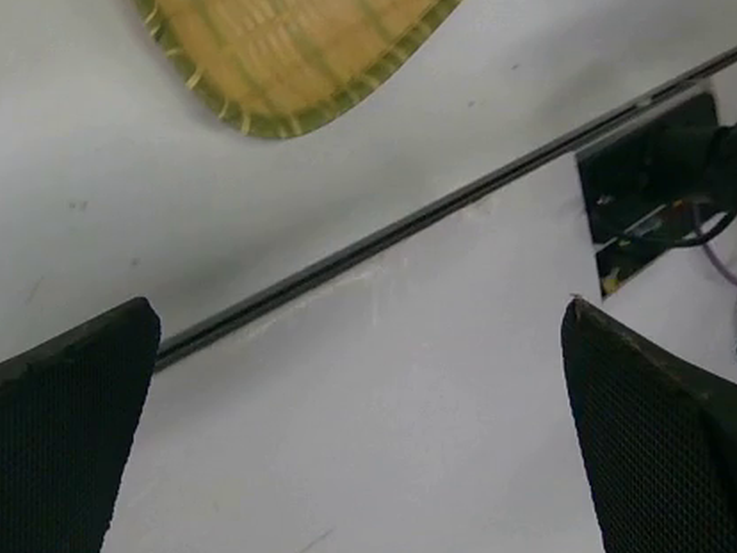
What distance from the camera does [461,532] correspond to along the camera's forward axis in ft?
1.69

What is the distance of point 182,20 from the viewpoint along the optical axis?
340 mm

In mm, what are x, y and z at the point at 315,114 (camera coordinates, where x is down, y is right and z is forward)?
(-87, -28, 371)

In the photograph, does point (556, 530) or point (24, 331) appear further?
point (556, 530)

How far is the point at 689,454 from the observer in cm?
8.5

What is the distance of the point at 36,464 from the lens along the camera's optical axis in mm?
100

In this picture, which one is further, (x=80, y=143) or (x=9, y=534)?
(x=80, y=143)

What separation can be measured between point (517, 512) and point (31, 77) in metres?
0.45

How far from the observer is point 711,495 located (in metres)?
0.08

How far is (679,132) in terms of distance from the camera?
1.834 ft

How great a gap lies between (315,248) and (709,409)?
0.34 metres

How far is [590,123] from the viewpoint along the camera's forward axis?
0.55 meters

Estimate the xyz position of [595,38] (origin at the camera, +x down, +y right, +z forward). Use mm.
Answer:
(-189, 180, 537)

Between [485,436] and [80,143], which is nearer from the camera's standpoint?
[80,143]

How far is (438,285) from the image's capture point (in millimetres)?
470

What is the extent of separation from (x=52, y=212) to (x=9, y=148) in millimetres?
35

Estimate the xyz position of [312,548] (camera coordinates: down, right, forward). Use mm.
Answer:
(168, -34, 444)

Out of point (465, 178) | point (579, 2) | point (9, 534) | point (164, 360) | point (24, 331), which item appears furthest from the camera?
point (579, 2)

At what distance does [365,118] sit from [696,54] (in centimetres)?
37.1

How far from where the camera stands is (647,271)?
60.4 cm

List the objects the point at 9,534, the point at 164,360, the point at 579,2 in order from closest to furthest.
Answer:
the point at 9,534, the point at 164,360, the point at 579,2

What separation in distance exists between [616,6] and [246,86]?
34.5 centimetres

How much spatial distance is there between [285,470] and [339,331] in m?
0.09
